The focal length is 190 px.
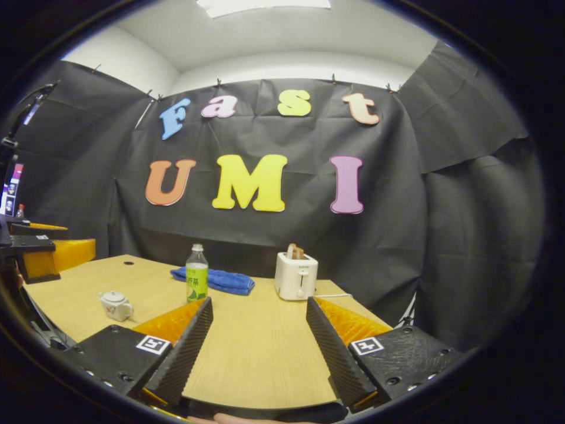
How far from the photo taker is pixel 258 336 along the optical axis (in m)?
0.349

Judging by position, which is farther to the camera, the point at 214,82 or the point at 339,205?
the point at 214,82

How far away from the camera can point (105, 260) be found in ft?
2.084

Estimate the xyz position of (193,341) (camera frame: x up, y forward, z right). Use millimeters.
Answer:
(-92, 81, -52)

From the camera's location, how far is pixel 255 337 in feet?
1.123

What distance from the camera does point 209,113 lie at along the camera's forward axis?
1039 millimetres

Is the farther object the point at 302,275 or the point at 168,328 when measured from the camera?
the point at 302,275

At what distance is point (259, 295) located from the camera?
0.626 meters

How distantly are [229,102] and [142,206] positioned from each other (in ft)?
3.168

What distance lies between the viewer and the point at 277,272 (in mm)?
737

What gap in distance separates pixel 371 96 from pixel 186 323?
4.545ft

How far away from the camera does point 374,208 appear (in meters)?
0.799

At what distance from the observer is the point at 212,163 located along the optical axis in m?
0.959

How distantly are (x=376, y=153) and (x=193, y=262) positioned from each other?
3.072 ft

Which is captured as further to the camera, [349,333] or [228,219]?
[228,219]

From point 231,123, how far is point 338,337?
1.192m

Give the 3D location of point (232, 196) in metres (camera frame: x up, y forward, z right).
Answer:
(0.088, 0.907, -0.244)

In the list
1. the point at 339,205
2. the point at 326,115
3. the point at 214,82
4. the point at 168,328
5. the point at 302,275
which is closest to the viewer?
the point at 168,328

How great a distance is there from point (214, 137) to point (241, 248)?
743 mm

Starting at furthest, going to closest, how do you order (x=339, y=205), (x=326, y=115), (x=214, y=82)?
1. (x=214, y=82)
2. (x=326, y=115)
3. (x=339, y=205)

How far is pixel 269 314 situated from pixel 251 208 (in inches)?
21.81

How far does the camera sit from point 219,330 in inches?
13.90

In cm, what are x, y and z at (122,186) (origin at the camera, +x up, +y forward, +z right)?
(21.2, 93.2, -108.3)
